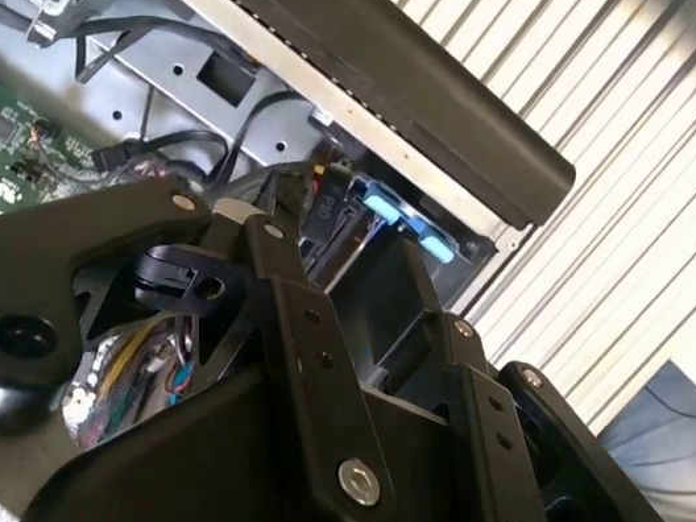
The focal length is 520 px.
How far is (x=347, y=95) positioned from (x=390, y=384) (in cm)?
11.6

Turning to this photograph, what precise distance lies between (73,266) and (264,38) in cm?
13.7

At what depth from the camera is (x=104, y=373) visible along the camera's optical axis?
287 mm

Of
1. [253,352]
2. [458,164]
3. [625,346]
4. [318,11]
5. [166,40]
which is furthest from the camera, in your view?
[625,346]

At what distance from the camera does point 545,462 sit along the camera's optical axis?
0.104m

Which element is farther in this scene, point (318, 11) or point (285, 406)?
point (318, 11)

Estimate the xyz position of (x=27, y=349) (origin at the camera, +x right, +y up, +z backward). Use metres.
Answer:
(-0.039, -0.011, -0.061)

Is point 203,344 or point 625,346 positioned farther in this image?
point 625,346

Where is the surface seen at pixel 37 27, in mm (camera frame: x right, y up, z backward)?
(-112, 84, -180)

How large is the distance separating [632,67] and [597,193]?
9.2cm

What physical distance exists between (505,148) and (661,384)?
0.579 m

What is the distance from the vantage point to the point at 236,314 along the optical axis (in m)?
0.108

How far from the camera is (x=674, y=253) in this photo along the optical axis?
1.429 feet

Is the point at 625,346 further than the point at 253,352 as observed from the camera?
Yes

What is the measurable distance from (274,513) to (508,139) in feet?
0.595

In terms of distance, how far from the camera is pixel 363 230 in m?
0.232

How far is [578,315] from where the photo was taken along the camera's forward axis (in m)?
0.439

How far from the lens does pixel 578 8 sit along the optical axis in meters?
0.364

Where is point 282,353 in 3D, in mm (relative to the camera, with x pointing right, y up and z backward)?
(-10, -14, -79)

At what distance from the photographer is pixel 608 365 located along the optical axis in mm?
460

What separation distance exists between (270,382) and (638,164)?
1.355 feet

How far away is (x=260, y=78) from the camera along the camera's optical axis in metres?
0.250

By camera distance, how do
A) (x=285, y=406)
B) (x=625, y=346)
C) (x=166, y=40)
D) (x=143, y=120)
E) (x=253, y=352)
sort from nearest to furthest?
(x=285, y=406)
(x=253, y=352)
(x=166, y=40)
(x=143, y=120)
(x=625, y=346)
